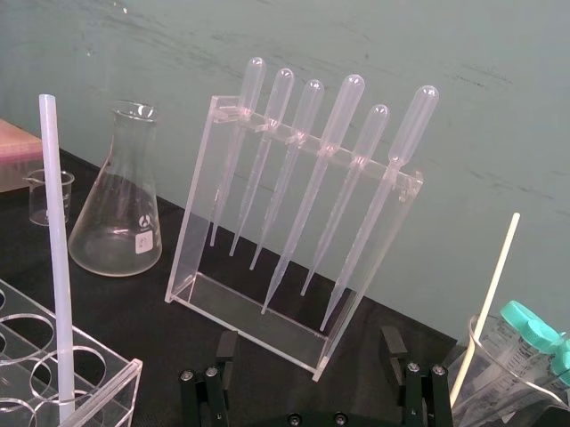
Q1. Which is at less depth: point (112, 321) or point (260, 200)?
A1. I'd say point (112, 321).

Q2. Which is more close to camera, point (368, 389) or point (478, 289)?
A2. It's point (368, 389).

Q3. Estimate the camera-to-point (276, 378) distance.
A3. That's 28.7cm.

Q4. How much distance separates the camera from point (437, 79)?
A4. Somewhere near 56.7cm.

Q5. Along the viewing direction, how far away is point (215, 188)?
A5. It's roughly 30.7cm from the lens.

